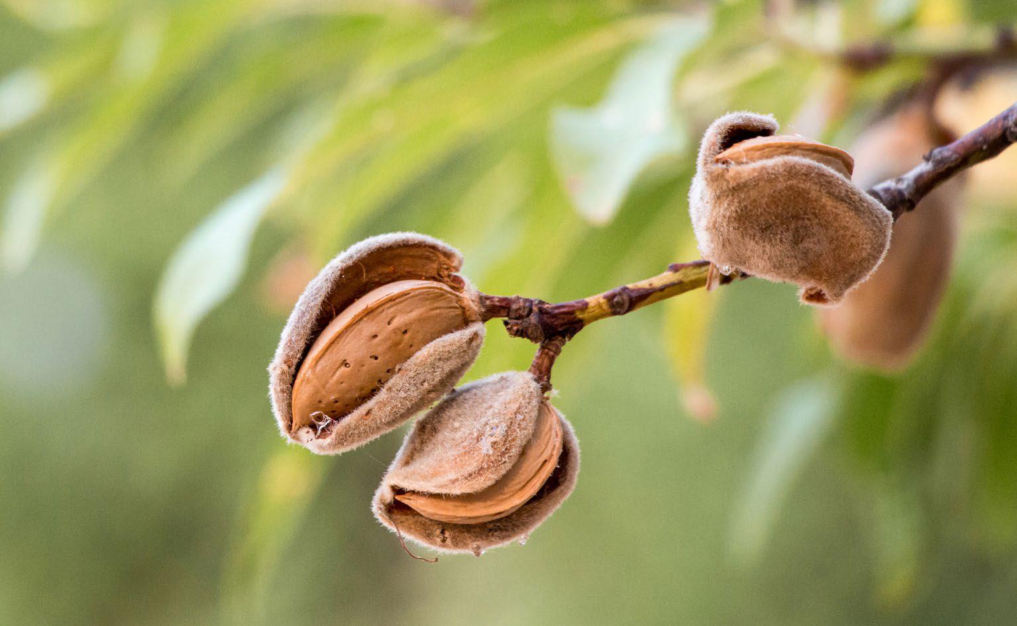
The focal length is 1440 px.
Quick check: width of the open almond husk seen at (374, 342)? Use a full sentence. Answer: To fit around the open almond husk seen at (374, 342), the fingers should spread 23 millimeters.
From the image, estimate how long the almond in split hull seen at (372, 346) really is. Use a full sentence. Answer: The estimated length of the almond in split hull seen at (372, 346) is 27 millimeters.
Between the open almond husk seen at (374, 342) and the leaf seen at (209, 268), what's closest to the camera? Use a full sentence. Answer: Looking at the open almond husk seen at (374, 342) and the leaf seen at (209, 268), the camera sits closer to the open almond husk.
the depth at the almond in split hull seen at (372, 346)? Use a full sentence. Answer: Along the camera's viewing axis, the almond in split hull seen at (372, 346) is 195 millimeters out.
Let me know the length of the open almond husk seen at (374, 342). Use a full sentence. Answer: A ruler laid along the open almond husk seen at (374, 342) would read about 34 millimeters.
